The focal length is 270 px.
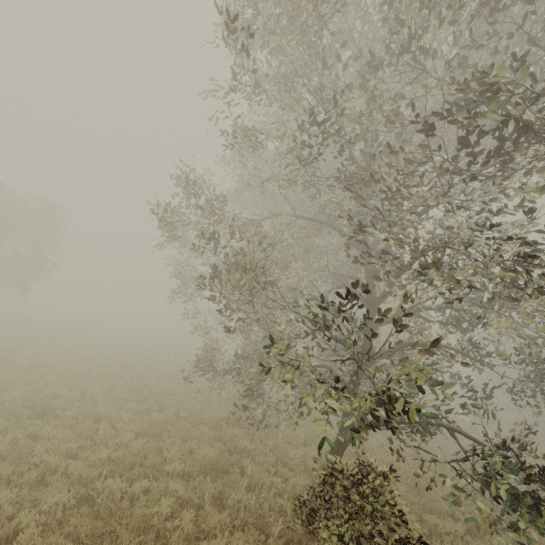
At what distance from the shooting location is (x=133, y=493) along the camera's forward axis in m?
6.57

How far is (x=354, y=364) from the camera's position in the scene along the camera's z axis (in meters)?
4.39

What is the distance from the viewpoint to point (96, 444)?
8734 millimetres

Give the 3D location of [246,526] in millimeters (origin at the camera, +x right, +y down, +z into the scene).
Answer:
(-601, 5881, 6305)

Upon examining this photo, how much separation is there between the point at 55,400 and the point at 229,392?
840cm

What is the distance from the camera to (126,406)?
440 inches

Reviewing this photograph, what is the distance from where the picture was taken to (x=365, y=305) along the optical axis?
9039 mm

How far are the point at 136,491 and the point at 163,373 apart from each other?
41.1 feet

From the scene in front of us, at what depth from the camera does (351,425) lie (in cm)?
795

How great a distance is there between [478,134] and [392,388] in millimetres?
3847

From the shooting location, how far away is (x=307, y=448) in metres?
11.5

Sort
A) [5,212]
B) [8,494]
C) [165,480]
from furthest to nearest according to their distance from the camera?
[5,212] > [165,480] > [8,494]

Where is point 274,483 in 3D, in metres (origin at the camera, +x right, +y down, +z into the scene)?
(0.06, 6.31, 8.16)

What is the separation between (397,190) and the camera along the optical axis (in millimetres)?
5391

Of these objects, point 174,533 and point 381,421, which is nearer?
point 174,533

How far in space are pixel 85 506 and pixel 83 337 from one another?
922 inches

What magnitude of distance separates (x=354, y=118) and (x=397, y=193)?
302 cm

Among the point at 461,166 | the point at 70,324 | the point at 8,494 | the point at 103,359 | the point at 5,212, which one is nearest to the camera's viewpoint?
the point at 8,494

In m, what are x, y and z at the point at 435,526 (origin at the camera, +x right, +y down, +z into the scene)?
(4.54, 7.08, 7.59)

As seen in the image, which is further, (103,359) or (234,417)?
(103,359)

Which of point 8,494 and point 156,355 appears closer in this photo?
point 8,494

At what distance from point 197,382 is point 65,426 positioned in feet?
28.2
